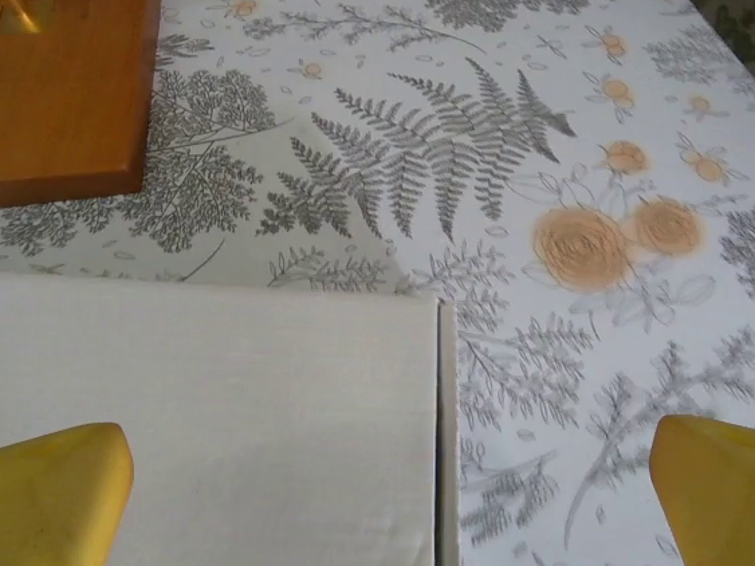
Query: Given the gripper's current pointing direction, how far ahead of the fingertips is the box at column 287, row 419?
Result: Approximately 53 mm.
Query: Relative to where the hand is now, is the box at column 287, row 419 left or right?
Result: Left.
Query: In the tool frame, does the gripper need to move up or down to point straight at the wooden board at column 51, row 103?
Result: Up.
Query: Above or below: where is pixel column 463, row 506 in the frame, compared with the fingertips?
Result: Below.
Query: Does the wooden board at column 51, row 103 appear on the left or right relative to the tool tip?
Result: Left.
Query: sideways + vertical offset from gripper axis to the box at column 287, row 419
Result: 30 mm to the left, then 43 mm down.
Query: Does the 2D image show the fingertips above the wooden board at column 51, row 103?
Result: No.
